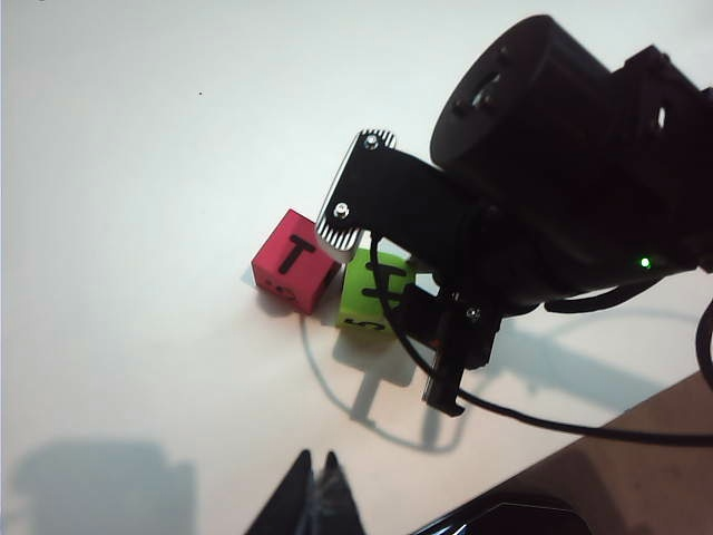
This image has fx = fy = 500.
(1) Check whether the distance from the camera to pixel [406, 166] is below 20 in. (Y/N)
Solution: Y
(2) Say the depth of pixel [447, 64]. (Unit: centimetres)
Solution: That's 50 cm.
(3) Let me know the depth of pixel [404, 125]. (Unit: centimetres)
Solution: 47 cm.
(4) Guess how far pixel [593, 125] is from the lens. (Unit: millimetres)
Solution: The depth is 161 mm.
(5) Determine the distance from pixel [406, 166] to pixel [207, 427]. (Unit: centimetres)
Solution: That's roughly 24 cm.
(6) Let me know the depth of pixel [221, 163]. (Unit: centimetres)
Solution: 44 cm from the camera.
